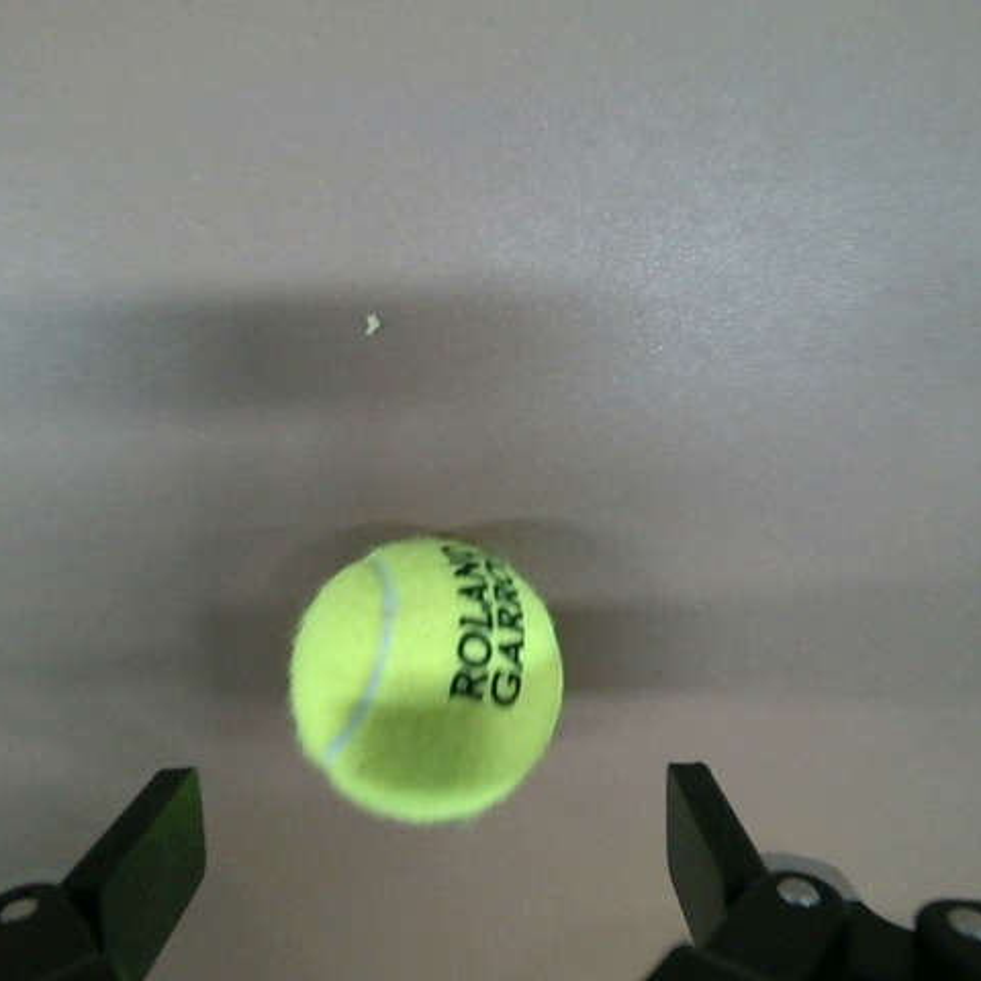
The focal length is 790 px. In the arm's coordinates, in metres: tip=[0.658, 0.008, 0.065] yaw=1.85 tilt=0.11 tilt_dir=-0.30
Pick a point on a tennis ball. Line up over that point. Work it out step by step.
Tennis ball: at (428, 677)
Where the gripper would land: (437, 768)
Error right in the picture ≈ -0.001 m
Error up in the picture ≈ 0.020 m
Picture right, in the arm's axes = (cos(yaw), sin(yaw)) = (cos(1.85), sin(1.85)) = (-0.276, 0.961)
Picture up, in the arm's axes = (-sin(yaw), cos(yaw)) = (-0.961, -0.276)
Move = error right × picture right + error up × picture up = -0.001 × (-0.276, 0.961) + 0.020 × (-0.961, -0.276) = (-0.019, -0.006) m
Goal = tip + move = (0.658, 0.008) + (-0.019, -0.006) = (0.639, 0.002) m
Length of the move = √((-0.019)² + (-0.006)²) = 0.01992 m
Lined up before the move (within 0.02 m)? 0.01992 < 0.02, so yes
